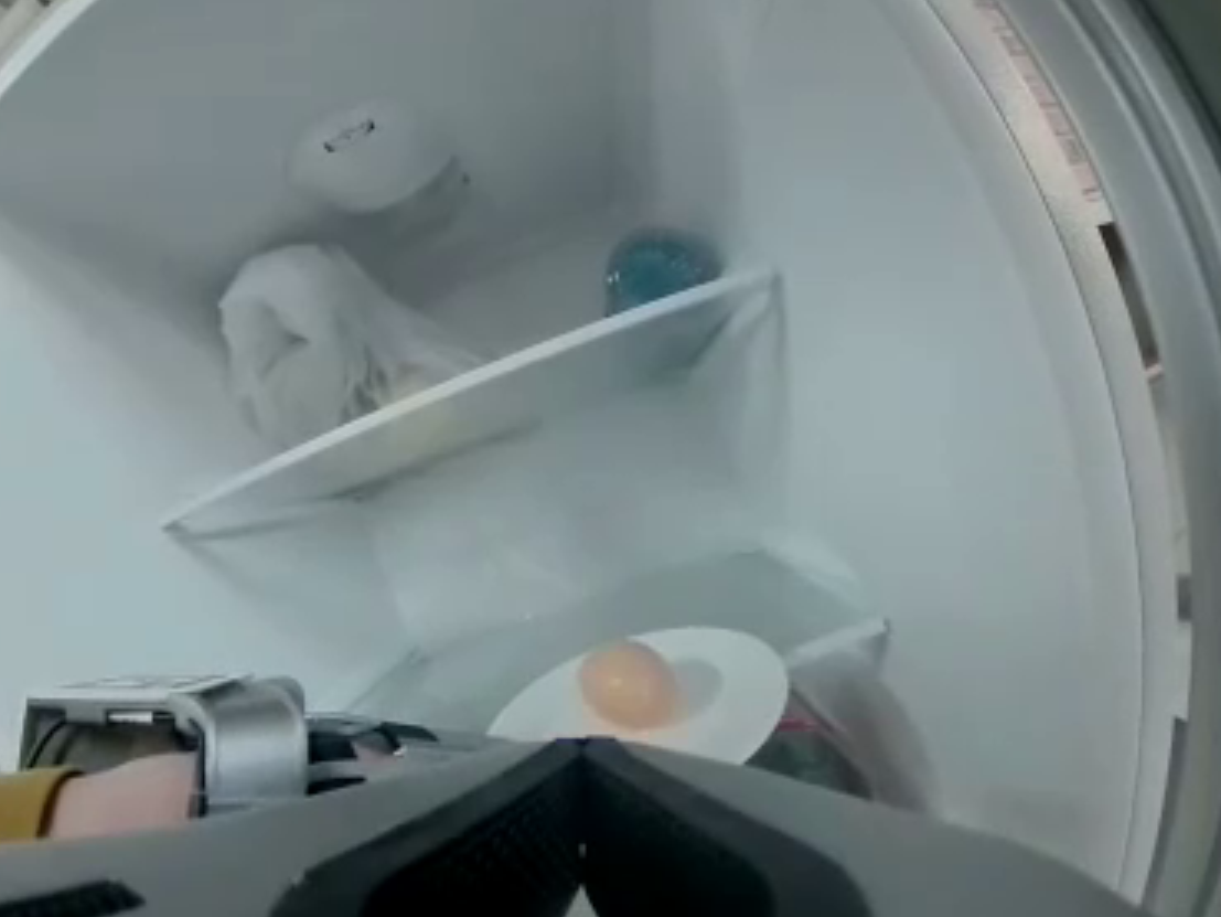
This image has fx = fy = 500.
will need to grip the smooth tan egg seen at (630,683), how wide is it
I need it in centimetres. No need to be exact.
Approximately 5 centimetres
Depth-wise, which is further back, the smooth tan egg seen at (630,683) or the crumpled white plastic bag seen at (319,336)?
The crumpled white plastic bag
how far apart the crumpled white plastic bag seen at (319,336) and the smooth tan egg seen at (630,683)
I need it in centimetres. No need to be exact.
Approximately 34 centimetres
